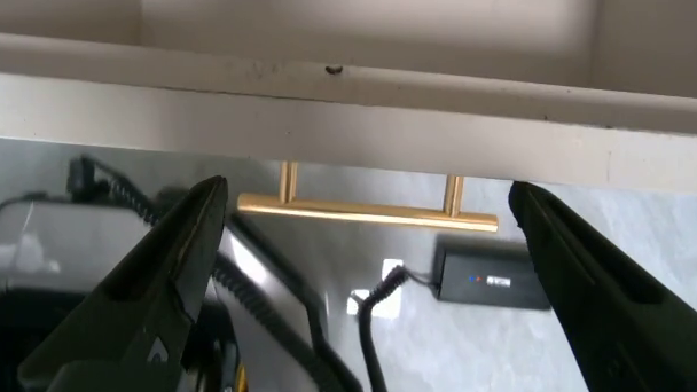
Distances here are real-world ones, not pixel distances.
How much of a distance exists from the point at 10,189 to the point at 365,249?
658mm

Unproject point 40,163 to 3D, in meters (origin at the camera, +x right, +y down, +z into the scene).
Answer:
(-0.559, -0.059, 0.663)

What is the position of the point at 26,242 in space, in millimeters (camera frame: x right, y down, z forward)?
(-356, 51, 404)

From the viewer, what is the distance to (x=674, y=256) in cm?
72.9

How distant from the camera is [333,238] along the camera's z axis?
2.294 feet

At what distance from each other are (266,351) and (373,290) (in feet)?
1.063

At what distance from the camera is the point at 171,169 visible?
25.75 inches

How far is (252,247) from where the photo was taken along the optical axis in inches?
16.91

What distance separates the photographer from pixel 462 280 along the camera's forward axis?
2.233 ft

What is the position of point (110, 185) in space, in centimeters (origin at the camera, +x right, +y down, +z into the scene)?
(-26.7, -1.2, 41.3)

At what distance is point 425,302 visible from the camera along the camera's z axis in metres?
0.723

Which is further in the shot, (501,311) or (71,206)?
(501,311)

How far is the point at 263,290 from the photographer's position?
423mm

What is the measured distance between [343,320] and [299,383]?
0.288 meters

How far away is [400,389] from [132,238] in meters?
0.596

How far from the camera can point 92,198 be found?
16.14 inches

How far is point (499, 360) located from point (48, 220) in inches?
30.83

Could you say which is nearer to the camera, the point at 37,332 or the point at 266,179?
the point at 37,332

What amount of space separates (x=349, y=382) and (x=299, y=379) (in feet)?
0.208

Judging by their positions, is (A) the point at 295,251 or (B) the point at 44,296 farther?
(A) the point at 295,251

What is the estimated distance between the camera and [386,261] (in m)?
0.710
